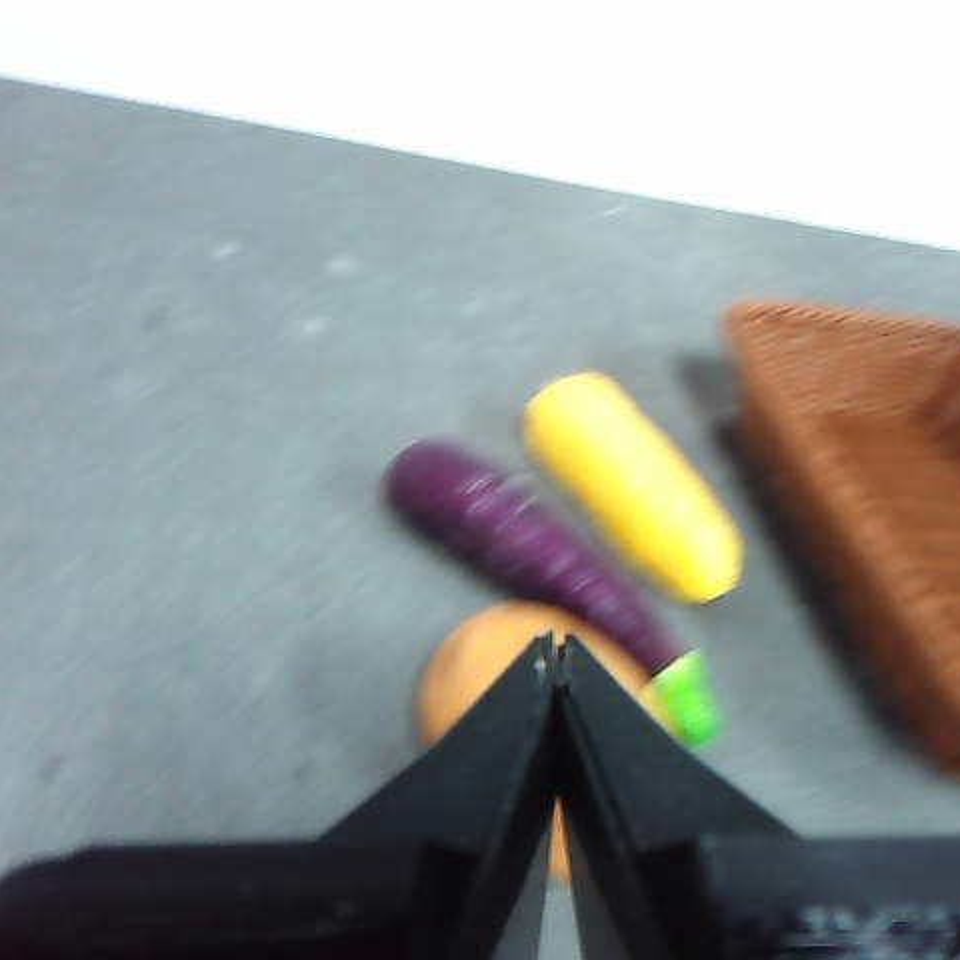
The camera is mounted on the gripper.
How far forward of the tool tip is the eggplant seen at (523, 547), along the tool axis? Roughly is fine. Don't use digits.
eight inches
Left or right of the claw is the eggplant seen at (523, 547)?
left
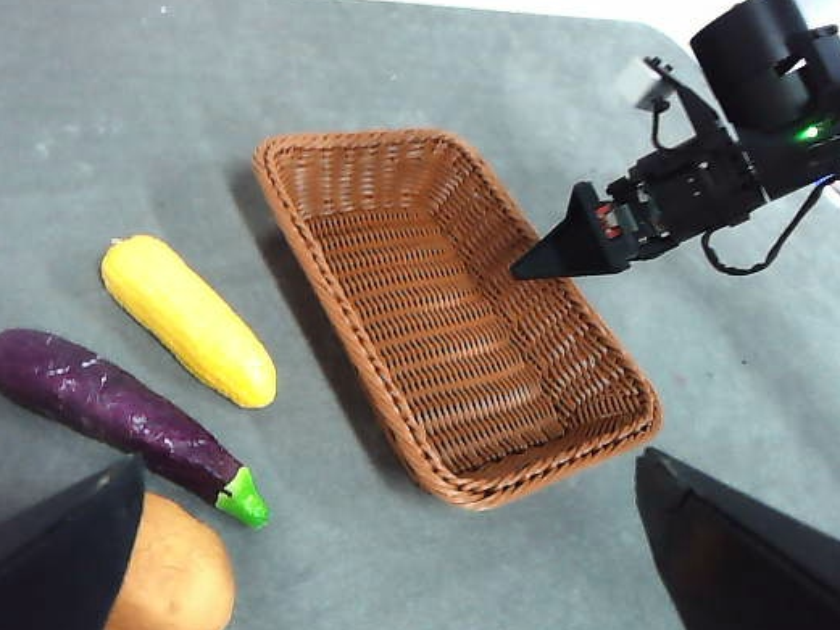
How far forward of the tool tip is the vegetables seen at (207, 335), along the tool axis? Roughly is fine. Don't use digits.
eleven inches
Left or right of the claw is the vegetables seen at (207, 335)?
left
